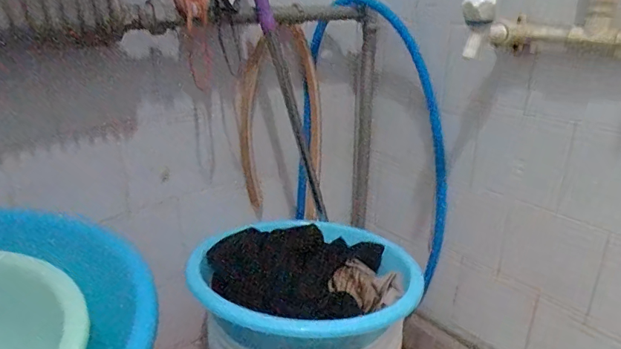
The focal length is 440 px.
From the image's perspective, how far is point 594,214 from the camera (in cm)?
64.5

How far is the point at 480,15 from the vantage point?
0.57 m

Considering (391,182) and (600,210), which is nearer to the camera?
(600,210)

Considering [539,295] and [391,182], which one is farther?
[391,182]

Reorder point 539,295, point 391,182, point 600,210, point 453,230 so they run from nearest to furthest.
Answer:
point 600,210 < point 539,295 < point 453,230 < point 391,182

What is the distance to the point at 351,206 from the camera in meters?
1.06

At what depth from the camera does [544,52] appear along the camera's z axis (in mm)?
632

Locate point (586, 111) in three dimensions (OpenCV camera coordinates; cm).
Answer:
(38.8, -8.8, 61.5)

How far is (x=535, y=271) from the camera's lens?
0.74m

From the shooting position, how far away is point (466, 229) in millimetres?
824

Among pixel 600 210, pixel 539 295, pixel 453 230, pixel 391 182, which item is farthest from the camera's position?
pixel 391 182

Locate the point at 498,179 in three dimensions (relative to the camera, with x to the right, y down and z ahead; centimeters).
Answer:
(32.3, 0.8, 75.1)

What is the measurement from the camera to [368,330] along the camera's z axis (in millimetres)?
568

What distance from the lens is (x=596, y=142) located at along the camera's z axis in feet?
2.02

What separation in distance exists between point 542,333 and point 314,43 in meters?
0.66

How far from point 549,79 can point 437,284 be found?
456mm

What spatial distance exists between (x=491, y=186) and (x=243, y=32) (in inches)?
19.60

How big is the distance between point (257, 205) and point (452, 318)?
1.494ft

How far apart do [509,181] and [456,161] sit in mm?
100

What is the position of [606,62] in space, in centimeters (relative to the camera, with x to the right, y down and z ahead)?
(38.5, -14.5, 56.9)

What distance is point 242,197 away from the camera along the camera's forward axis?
0.85 m

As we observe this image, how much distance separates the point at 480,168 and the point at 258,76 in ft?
1.40
